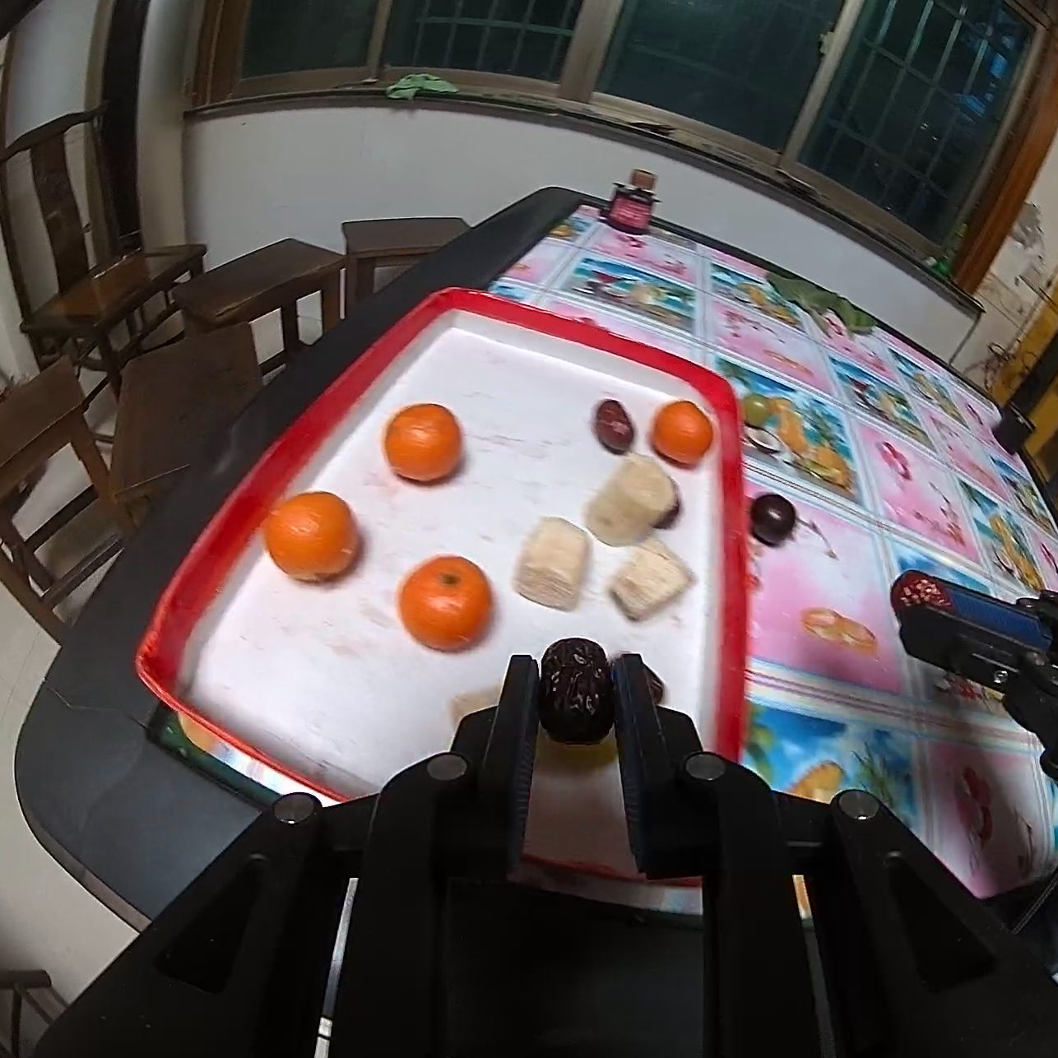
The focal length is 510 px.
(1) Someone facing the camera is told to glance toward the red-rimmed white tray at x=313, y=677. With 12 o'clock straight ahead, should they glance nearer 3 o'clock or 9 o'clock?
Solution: 3 o'clock
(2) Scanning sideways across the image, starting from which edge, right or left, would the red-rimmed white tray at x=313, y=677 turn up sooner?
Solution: left
